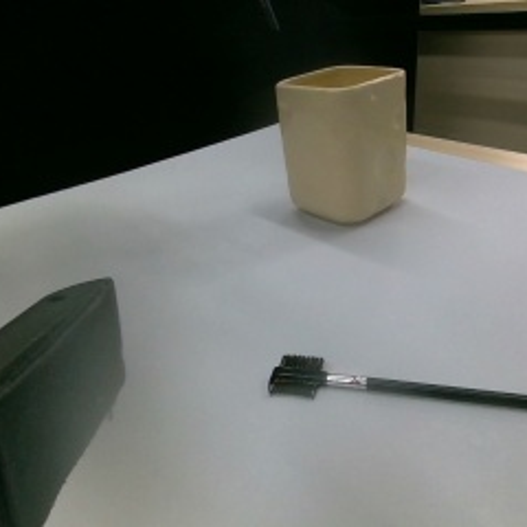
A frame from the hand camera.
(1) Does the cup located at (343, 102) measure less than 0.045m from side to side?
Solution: No.
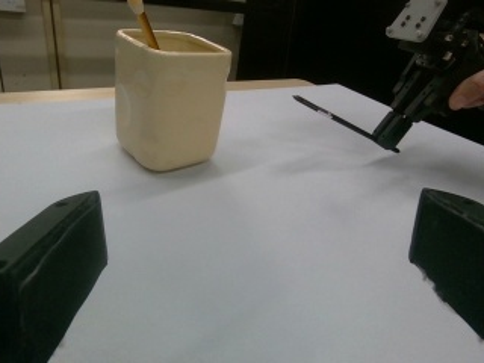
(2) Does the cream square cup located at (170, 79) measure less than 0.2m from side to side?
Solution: Yes.
